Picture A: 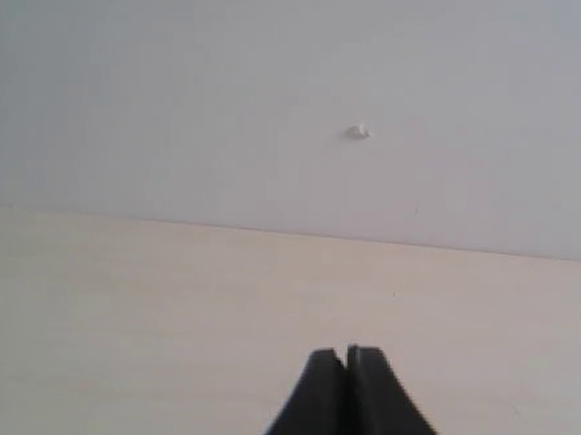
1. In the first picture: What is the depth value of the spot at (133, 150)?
about 65.6 cm
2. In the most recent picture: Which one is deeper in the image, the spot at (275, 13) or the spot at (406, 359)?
the spot at (275, 13)
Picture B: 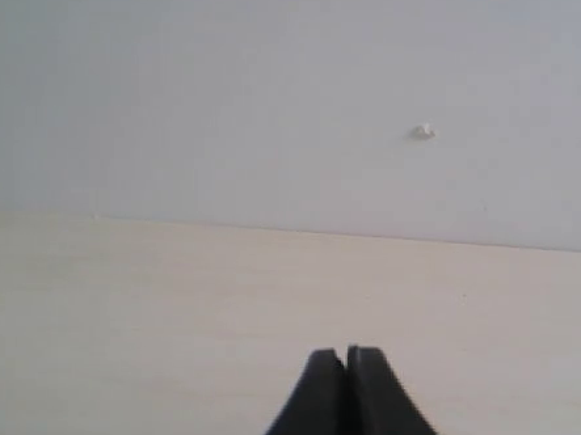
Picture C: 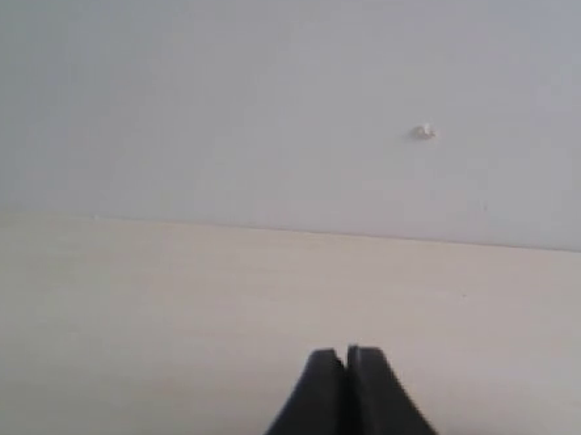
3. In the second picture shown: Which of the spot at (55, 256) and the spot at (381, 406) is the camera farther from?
the spot at (55, 256)
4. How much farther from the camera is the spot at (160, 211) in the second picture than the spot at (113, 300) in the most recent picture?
15.3 cm
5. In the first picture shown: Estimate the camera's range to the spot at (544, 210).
about 70.4 cm
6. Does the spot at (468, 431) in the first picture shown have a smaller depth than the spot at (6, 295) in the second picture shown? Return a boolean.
true
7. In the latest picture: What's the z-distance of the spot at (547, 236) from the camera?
about 69.1 cm
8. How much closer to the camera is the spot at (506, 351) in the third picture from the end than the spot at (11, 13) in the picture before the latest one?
9.2 cm
